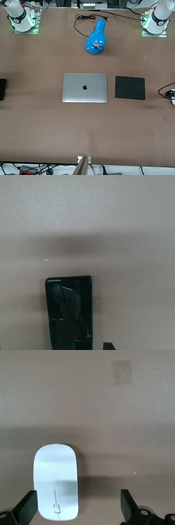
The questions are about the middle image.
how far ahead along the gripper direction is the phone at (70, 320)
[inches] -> around 4.6 inches
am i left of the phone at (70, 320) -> yes
